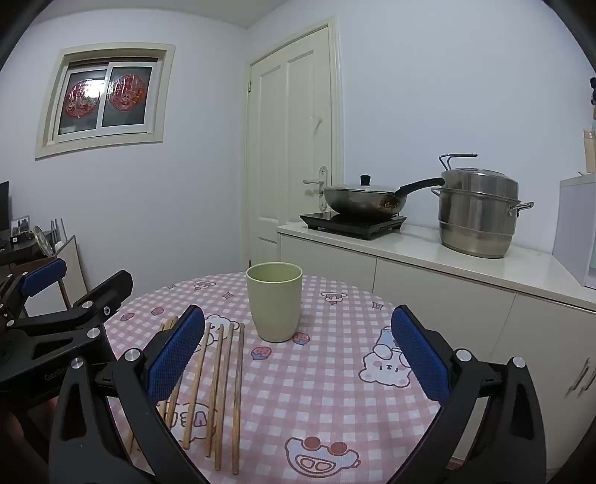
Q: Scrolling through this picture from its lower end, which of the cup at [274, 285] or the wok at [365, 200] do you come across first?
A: the cup
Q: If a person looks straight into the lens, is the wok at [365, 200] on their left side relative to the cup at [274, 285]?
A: yes
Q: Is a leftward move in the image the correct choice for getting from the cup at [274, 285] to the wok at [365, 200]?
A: no
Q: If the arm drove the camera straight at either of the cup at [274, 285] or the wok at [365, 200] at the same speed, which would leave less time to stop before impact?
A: the cup
